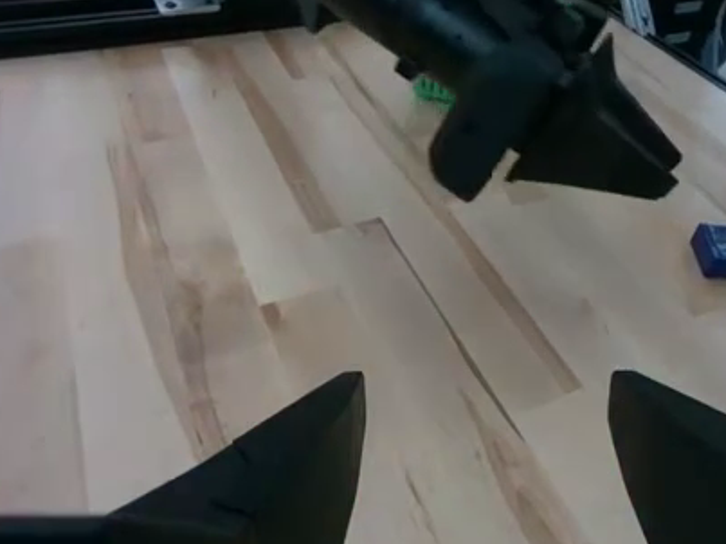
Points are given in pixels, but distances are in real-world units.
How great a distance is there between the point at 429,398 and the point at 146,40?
1.359ft

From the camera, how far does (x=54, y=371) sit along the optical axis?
0.29m

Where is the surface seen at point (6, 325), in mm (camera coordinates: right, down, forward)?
(-172, 26, 308)

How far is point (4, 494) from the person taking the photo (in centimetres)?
24.6

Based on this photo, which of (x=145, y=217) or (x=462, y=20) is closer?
(x=462, y=20)

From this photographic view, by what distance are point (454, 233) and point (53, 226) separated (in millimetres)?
232

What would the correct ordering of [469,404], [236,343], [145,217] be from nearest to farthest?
[469,404] < [236,343] < [145,217]

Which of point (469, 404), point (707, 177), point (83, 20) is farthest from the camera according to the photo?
point (83, 20)

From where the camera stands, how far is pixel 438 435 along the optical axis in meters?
0.26

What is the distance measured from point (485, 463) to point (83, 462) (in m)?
0.17

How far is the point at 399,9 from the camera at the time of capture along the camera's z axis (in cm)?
26.2

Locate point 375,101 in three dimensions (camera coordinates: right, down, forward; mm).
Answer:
(12, -133, 464)

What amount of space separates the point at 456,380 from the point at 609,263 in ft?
0.43

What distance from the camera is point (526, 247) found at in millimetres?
347

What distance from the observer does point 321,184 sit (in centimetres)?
38.9

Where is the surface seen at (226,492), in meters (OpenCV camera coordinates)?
(-0.014, 0.023, 0.063)

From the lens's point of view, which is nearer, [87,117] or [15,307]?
[15,307]

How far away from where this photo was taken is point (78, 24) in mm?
507

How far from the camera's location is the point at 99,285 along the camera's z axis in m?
0.33

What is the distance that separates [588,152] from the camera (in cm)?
25.5

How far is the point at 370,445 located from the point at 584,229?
200mm

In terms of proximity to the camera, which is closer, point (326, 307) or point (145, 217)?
point (326, 307)

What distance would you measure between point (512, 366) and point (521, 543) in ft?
0.29
